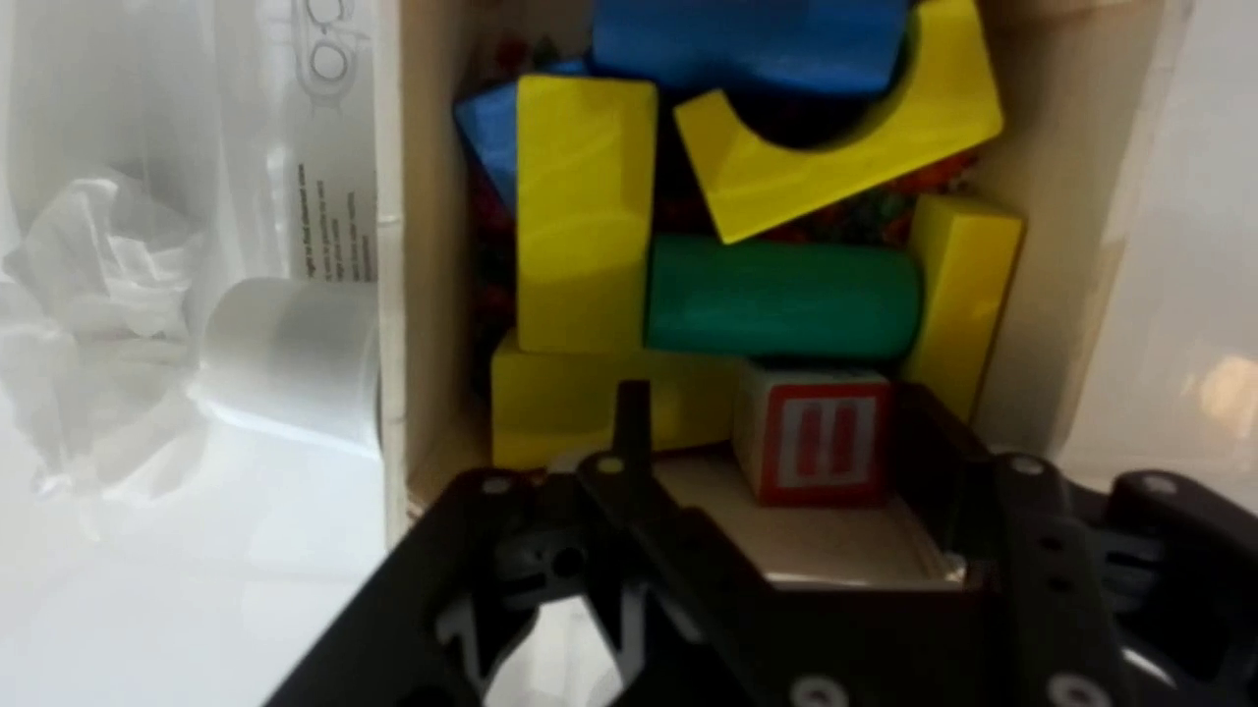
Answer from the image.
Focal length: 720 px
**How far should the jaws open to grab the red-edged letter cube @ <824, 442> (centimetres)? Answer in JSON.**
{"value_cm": 3.4}

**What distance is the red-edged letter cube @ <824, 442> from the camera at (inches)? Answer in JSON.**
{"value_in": 6.2}

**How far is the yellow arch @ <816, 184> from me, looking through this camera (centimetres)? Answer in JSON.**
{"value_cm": 14.6}

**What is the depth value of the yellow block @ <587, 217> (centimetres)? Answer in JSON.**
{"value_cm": 14.9}

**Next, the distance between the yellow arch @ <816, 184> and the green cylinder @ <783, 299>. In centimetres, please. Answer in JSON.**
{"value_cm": 2.5}

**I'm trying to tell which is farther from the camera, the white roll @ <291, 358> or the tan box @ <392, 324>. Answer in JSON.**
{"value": "white roll"}

